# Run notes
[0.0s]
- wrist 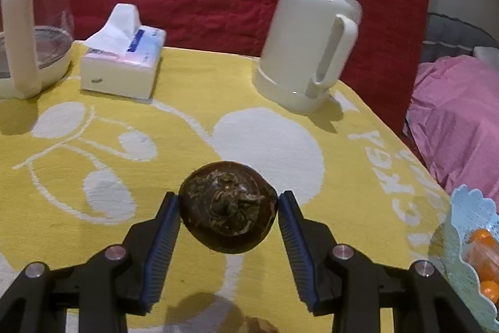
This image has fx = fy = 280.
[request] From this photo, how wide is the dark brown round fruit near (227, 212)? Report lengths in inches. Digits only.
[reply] 1.7
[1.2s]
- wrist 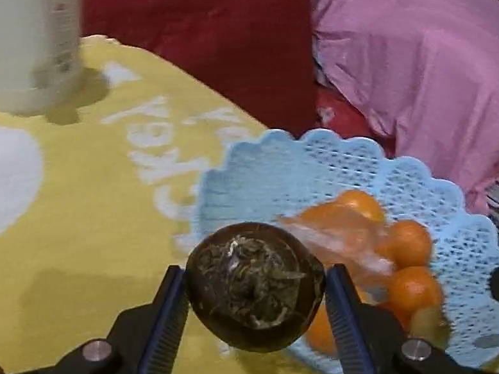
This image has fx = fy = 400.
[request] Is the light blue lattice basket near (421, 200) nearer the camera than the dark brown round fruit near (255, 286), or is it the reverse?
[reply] dark brown round fruit
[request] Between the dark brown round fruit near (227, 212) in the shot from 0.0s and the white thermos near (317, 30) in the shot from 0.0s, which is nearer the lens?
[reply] dark brown round fruit
